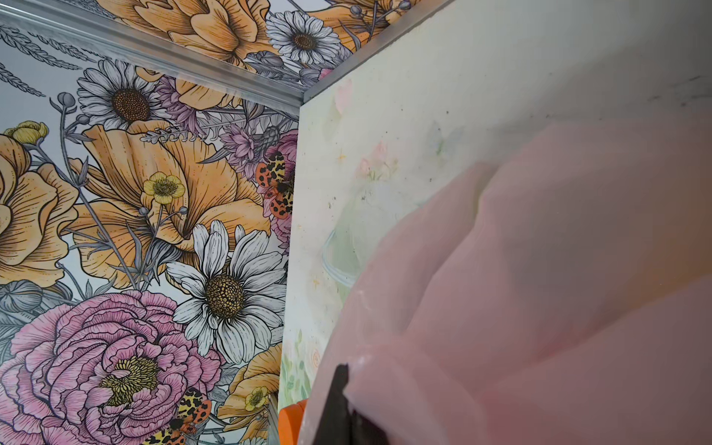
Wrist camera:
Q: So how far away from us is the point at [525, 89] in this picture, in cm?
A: The depth is 18.9 cm.
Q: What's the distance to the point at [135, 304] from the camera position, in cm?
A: Its depth is about 50.1 cm.
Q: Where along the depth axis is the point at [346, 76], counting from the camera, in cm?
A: About 40.1 cm from the camera.
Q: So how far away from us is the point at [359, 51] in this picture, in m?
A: Approximately 0.390 m.
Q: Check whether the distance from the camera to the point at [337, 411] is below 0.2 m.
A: Yes
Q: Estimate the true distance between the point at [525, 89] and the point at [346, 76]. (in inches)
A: I'd say 11.3 in.
